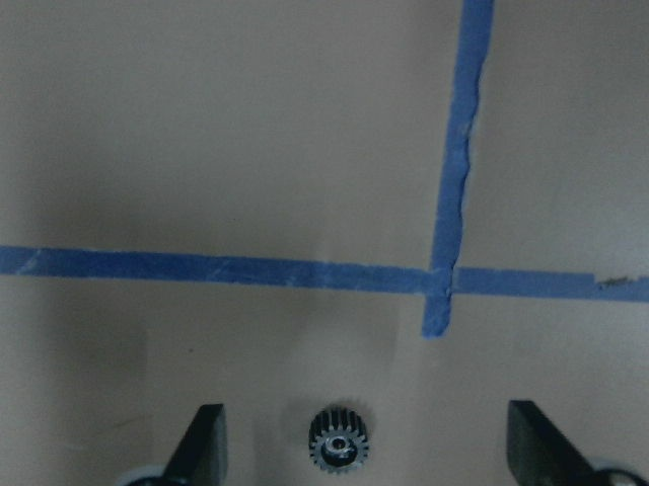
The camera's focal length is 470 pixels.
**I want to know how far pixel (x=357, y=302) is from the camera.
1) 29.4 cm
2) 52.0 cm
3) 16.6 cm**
3) 16.6 cm

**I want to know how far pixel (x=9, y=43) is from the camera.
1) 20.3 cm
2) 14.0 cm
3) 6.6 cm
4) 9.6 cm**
2) 14.0 cm

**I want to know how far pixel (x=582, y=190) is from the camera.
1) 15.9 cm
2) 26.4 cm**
1) 15.9 cm

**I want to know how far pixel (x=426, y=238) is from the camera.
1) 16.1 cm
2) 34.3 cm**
1) 16.1 cm

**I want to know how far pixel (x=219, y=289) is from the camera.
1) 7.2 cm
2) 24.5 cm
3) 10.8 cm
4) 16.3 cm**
4) 16.3 cm

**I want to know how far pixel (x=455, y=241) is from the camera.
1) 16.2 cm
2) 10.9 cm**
1) 16.2 cm

